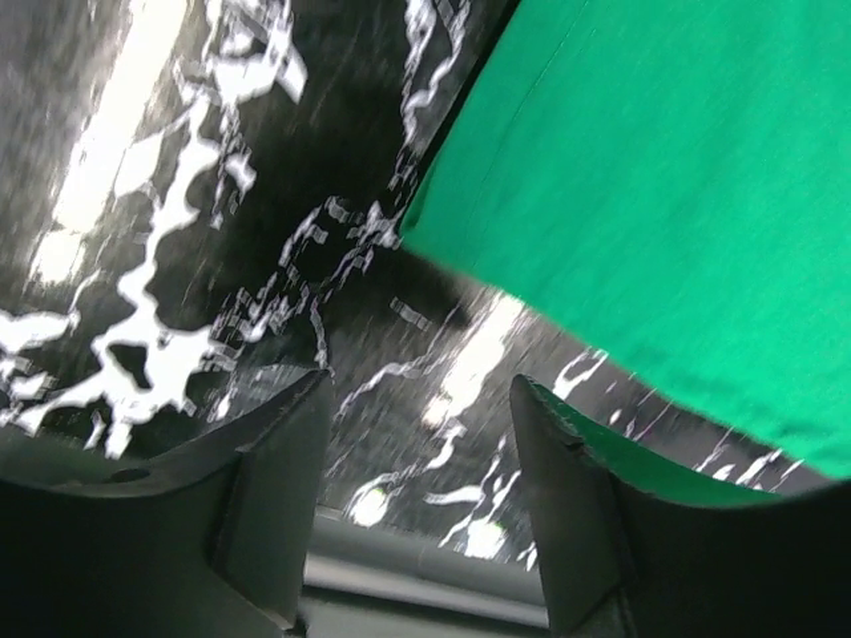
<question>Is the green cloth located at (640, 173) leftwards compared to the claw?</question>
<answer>no</answer>
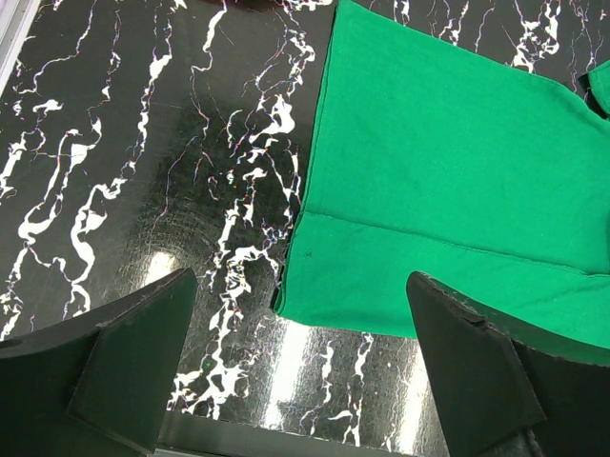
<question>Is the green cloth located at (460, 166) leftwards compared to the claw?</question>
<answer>no</answer>
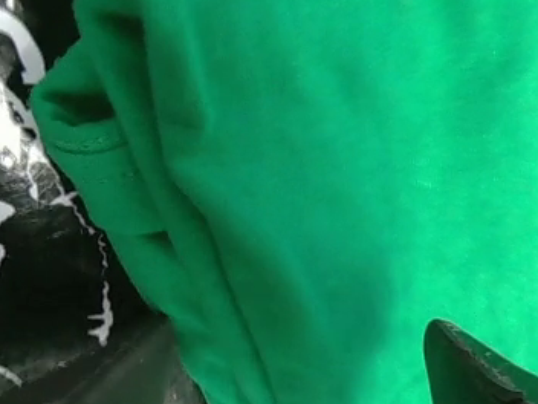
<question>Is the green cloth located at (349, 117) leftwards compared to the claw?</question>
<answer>no</answer>
